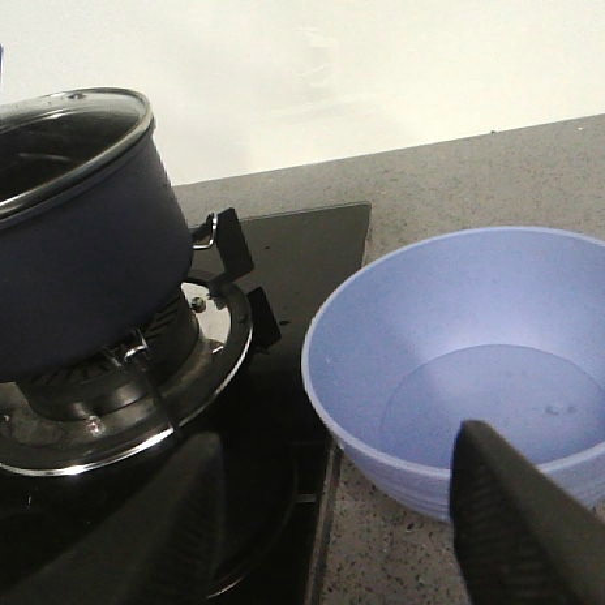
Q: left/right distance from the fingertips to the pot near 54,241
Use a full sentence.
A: I need to move sideways to line up with the pot near 54,241, and the move is 11.8 centimeters to the left.
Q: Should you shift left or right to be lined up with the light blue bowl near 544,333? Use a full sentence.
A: To bring the tool in line with the light blue bowl, nudge it right.
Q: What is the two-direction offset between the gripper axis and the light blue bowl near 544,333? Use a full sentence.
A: To line the gripper up with the light blue bowl near 544,333 in its own frame, it should move 10.5 centimeters to the right and 5.7 centimeters down.
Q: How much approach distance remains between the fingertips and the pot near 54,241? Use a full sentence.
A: Measured along the approach axis, the fingertips are short of the pot near 54,241 by 16.6 centimeters.
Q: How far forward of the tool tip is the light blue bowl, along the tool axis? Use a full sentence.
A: Along where the gripper points, the separation between its tips and the light blue bowl is 19.3 centimeters.
